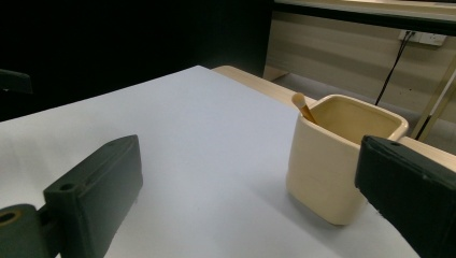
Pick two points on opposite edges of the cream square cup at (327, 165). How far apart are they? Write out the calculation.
Real size ≈ 12.7 cm
Endpoints: (306, 204), (364, 102)
Size in the image = sqrt((364 - 306)^2 + (204 - 102)^2) = 117 px
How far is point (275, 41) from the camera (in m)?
1.613
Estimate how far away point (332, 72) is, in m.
1.425
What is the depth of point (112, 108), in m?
0.461
